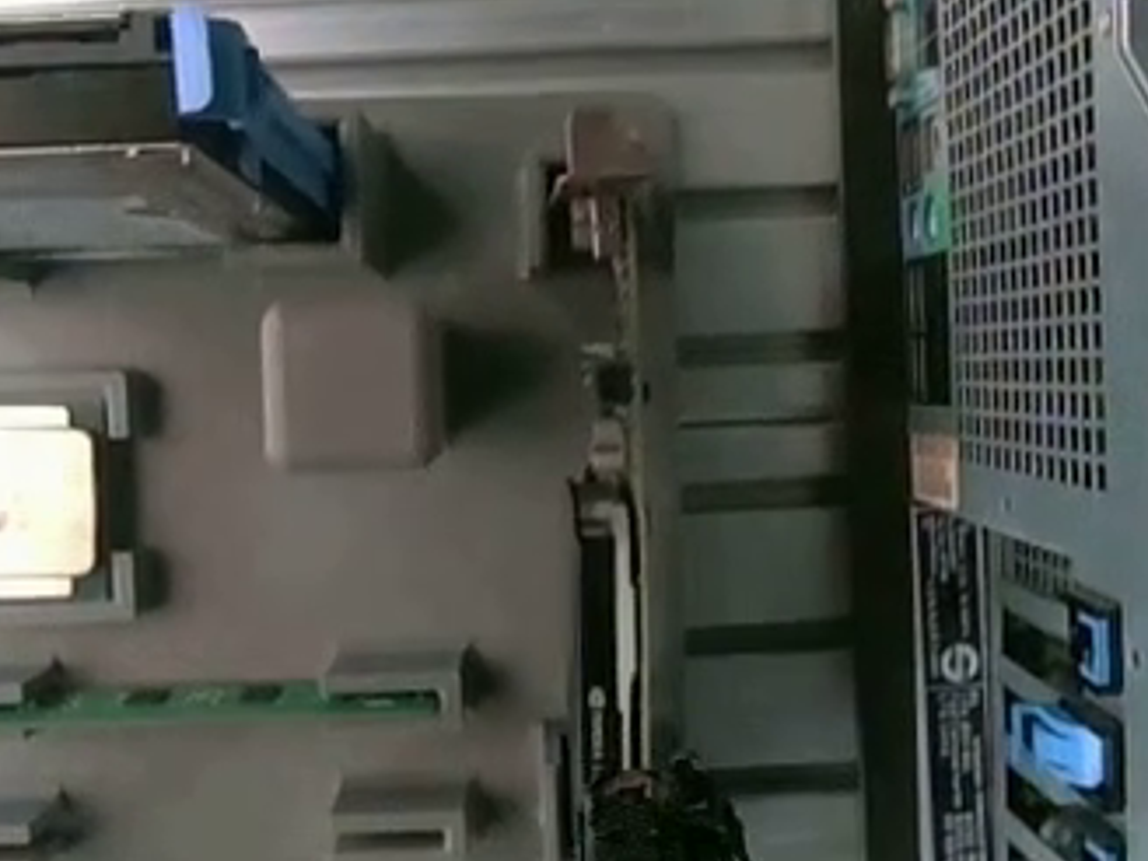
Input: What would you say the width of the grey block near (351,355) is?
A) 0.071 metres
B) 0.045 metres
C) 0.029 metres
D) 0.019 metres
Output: C
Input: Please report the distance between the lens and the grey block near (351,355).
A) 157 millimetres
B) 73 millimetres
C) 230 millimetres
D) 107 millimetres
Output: C
